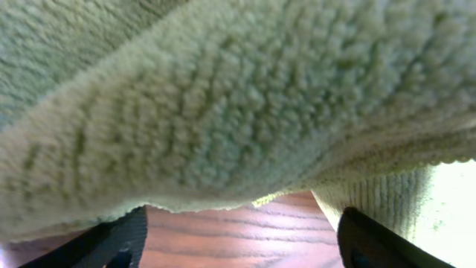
How far does the cloth seen at x=195, y=104 sit from the gripper fingertips, in inches? Reply in plain English.
Answer:
About 2.3 inches straight-line.
